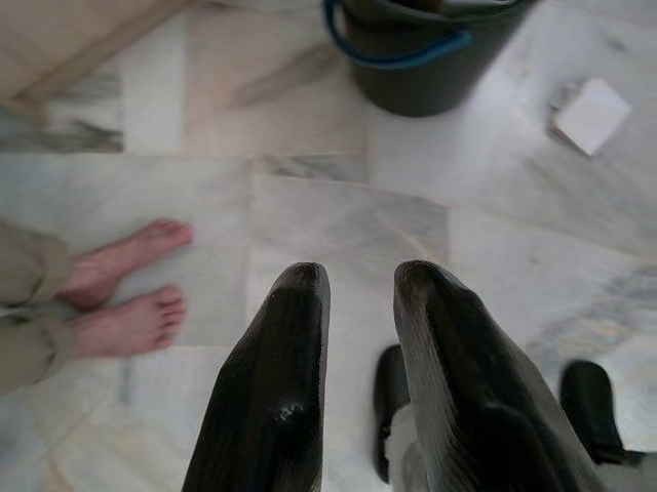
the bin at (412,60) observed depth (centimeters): 46
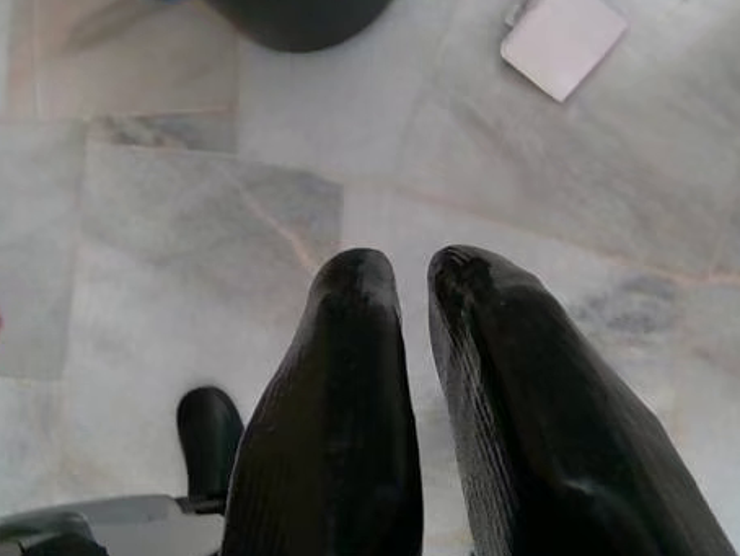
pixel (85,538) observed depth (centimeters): 38
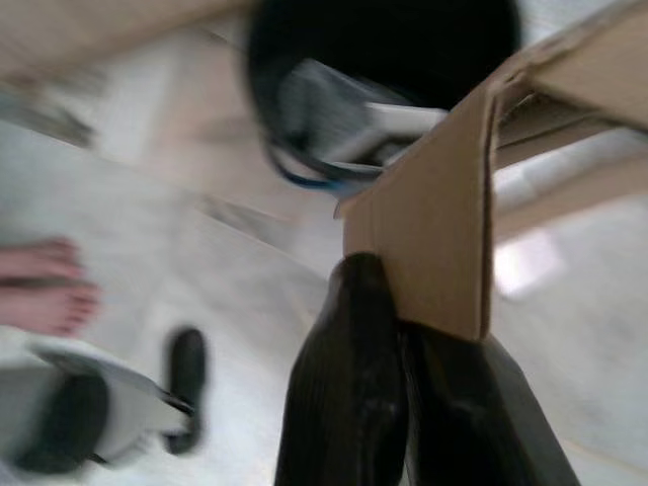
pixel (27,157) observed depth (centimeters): 83
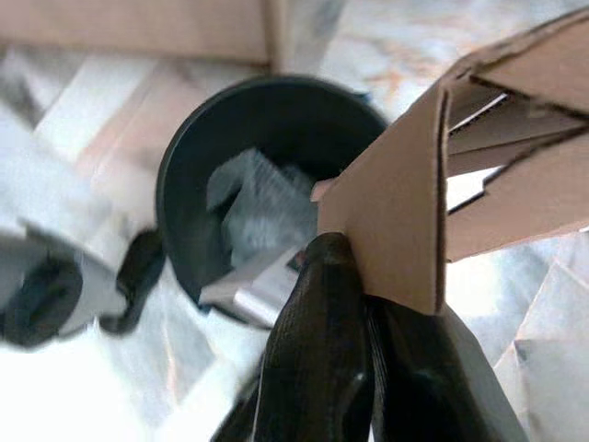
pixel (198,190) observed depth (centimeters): 52
